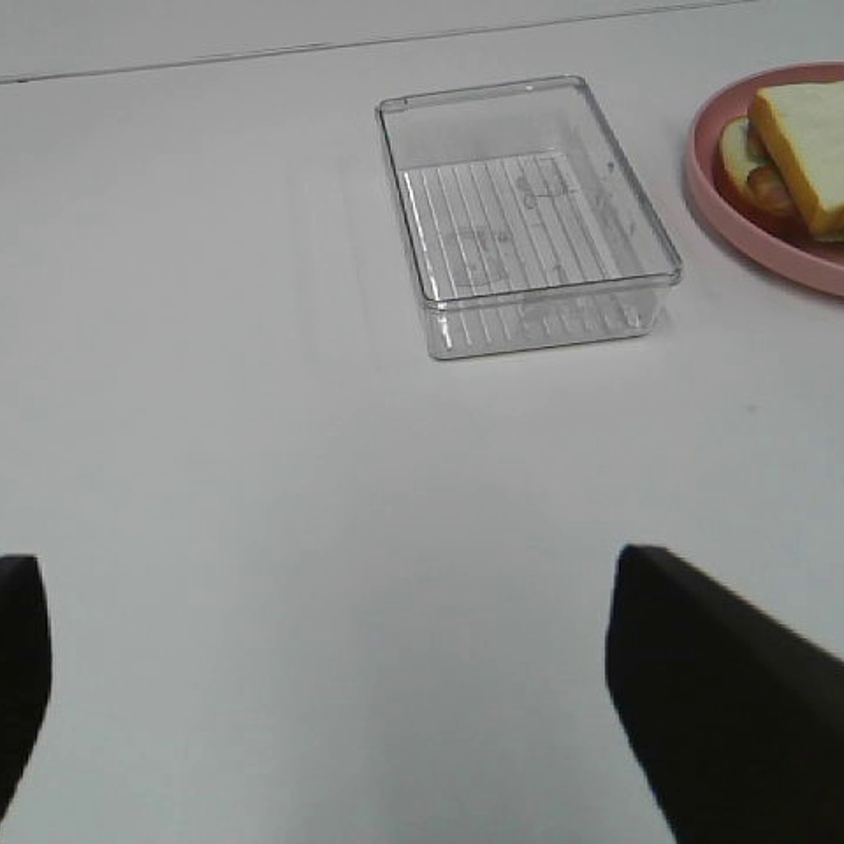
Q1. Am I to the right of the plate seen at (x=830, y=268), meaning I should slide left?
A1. nope

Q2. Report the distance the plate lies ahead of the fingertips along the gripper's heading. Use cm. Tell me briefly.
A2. 35.2 cm ahead.

